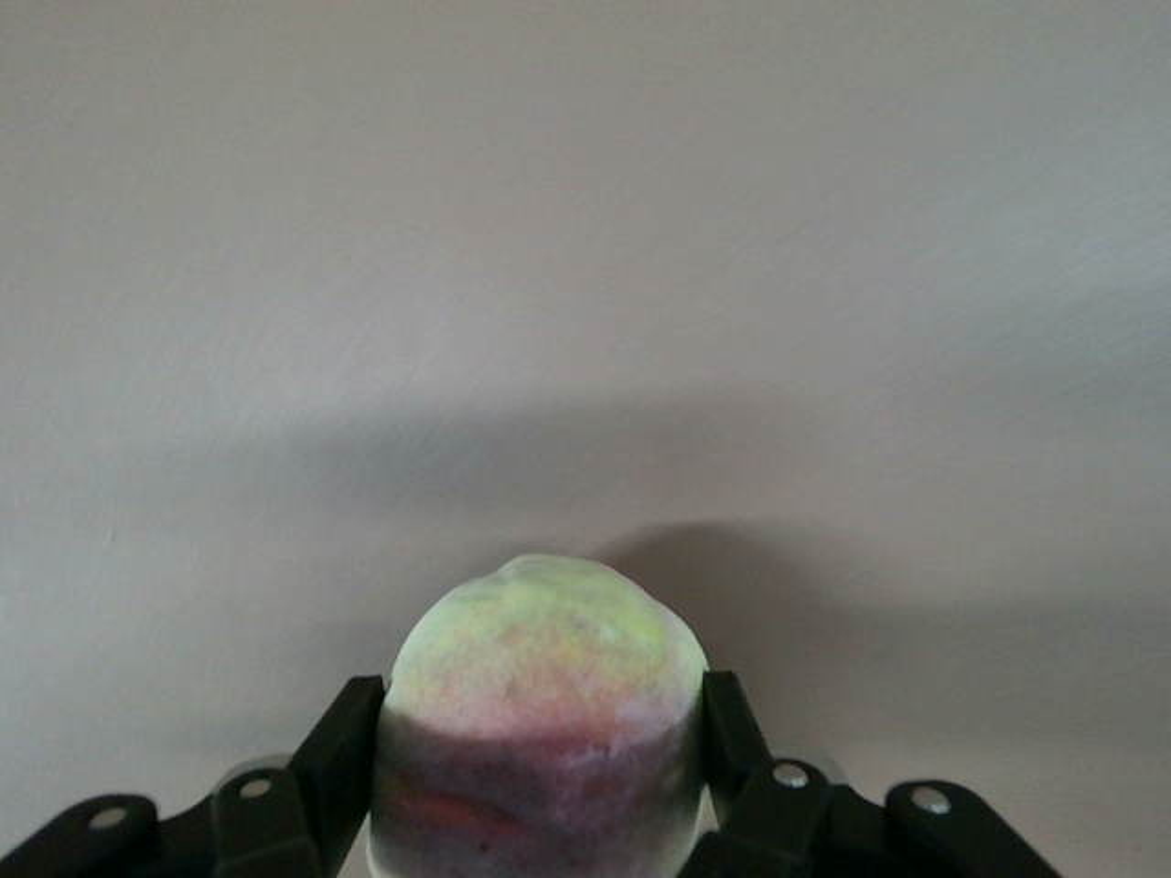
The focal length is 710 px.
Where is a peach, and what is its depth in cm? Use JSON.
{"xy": [538, 723], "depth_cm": 12.2}
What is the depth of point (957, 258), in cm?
17.3
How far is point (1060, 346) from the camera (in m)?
0.17
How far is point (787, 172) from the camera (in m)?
0.18
